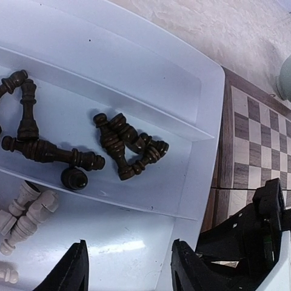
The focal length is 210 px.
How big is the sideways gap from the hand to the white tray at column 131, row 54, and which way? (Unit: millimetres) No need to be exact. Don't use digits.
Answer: Four millimetres right.
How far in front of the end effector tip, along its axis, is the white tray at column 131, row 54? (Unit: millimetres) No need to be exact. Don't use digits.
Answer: One hundred sixty-two millimetres.
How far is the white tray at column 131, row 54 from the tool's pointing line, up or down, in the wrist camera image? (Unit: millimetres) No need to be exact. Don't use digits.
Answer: Eighty millimetres up.
